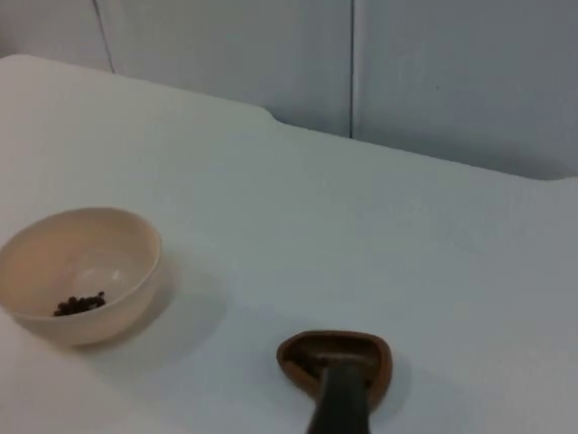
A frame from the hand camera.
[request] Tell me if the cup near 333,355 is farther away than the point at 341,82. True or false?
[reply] false
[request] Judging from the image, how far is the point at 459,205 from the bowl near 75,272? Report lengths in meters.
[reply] about 0.408 m
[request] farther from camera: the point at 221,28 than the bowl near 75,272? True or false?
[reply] true
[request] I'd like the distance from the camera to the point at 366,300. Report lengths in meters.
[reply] about 0.577 m
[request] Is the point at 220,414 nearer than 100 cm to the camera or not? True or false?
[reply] true
